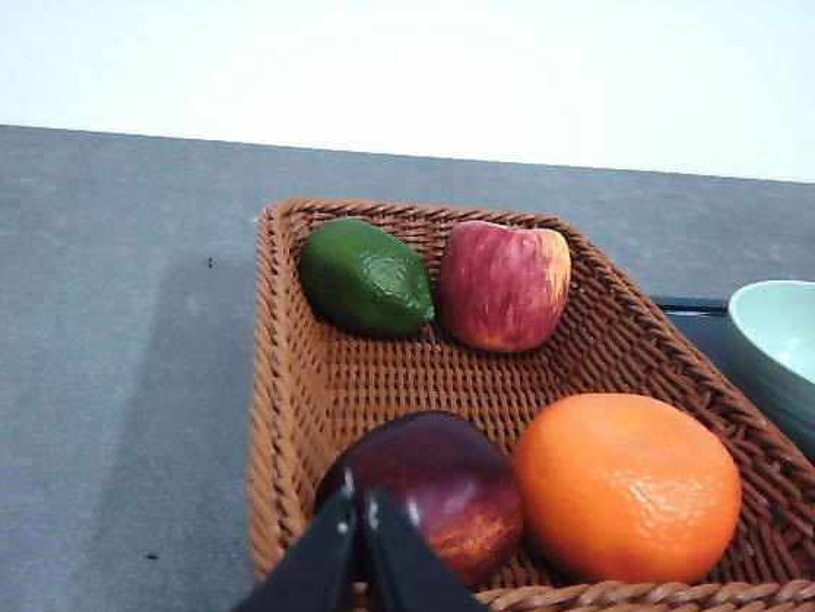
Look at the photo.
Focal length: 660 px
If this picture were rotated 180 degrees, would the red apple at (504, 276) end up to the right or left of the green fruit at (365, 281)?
left
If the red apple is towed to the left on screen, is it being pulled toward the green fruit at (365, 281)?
yes
